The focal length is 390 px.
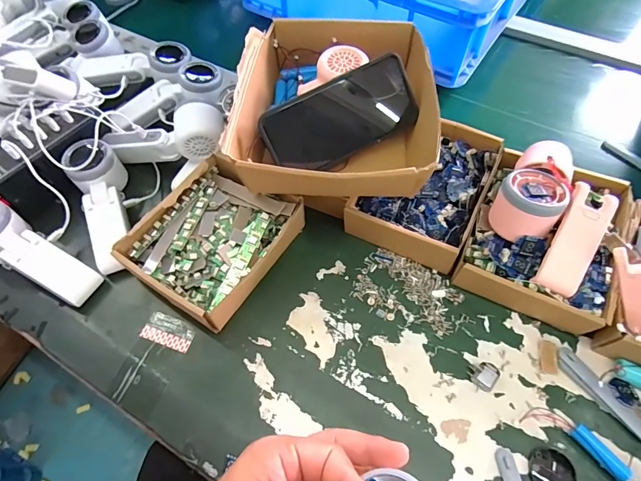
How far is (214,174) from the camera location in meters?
0.475

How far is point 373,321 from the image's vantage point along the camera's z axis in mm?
410

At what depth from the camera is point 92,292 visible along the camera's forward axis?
42.4cm

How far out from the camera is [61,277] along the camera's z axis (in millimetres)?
418

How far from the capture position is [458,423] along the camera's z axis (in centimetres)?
35.8

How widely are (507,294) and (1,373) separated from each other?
4.256 feet

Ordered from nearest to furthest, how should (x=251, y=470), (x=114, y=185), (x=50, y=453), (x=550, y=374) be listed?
1. (x=251, y=470)
2. (x=550, y=374)
3. (x=114, y=185)
4. (x=50, y=453)

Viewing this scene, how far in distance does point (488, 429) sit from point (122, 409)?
0.341m

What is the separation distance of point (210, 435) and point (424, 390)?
0.204m

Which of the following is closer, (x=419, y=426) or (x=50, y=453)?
(x=419, y=426)

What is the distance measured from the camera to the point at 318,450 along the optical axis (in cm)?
23.7

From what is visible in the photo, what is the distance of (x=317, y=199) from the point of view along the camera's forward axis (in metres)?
0.452

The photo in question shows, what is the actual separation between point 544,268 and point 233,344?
1.021ft

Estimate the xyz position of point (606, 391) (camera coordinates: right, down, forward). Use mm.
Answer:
(263, 138, 359)

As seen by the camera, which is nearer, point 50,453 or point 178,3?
point 178,3

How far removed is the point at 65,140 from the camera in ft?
1.528

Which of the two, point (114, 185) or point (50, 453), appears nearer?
point (114, 185)

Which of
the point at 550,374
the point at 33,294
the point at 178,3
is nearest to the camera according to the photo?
the point at 550,374

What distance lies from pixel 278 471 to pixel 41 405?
118.0 centimetres

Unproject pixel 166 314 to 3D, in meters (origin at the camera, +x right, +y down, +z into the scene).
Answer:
(-0.166, 0.080, 0.421)

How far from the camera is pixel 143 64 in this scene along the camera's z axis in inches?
22.26

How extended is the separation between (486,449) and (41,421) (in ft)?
3.900

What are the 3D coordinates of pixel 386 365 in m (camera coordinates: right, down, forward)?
(0.065, 0.124, 0.387)
